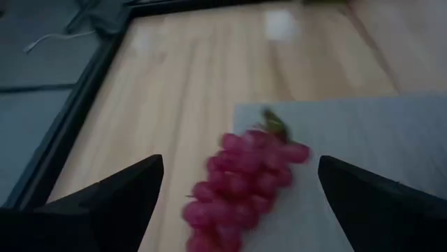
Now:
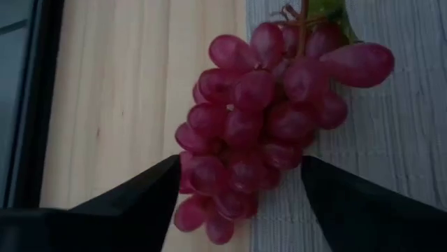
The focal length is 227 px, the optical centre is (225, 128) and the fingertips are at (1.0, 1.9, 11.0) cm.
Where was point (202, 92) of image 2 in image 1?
[215, 163]
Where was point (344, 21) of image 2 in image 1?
[287, 134]
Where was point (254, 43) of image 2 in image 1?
[245, 139]
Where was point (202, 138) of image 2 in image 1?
[211, 191]
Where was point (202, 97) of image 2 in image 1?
[215, 166]
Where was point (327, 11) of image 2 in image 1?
[279, 129]
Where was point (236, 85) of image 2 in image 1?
[237, 160]
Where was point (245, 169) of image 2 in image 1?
[242, 209]
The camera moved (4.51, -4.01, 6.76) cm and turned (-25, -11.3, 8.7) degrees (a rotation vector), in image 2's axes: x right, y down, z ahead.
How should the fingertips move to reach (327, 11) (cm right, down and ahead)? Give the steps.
In image 1: (279, 129)
Lens distortion: small
With the camera's turn undone = (279, 129) rotated by (25, 11.3, -8.7) degrees = (330, 5)
Shift in y = 5 - 11 = -6 px, too small to triangulate
Depth ≈ 9.9 cm
Right of the camera = (x - centre x) · depth / focal length = (327 - 225) · 9.9 / 227 = 4.4 cm
Down from the camera = (y - centre y) · depth / focal length = (11 - 128) · 9.9 / 227 = -5.1 cm
From the fingertips = (right, down, depth) - fingertips = (4.4, -5.1, 9.9) - (1.0, 1.9, 11.0) = (3.4, -7.0, -1.1) cm
Would closing now pinch that exact spot? no
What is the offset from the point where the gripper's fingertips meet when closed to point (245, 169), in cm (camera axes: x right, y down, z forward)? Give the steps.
In image 1: (242, 209)
Lens distortion: small
With the camera's turn undone = (242, 209) rotated by (25, 11.3, -8.7) degrees = (291, 101)
Shift in y = 101 - 169 = -68 px
Pixels from centre = 101 - 128 = -27 px
Depth = (focal length · move down - pixels from centre · move ahead) / shift = (227 · (-4.01) - (-27) · 6.76) / (-68) = (-910.27 - (-182.52)) / (-68) = -727.75 / (-68) = 10.7 cm
Right of the camera = (x - centre x) · depth / focal length = (245 - 225) · 10.7 / 227 = 0.9 cm
Down from the camera = (y - centre y) · depth / focal length = (169 - 128) · 10.7 / 227 = 1.9 cm
From the fingertips = (right, down, depth) - fingertips = (0.9, 1.9, 10.7) - (1.0, 1.9, 11.0) = (-0.1, 0.0, -0.3) cm
Would closing now pinch that exact spot? yes
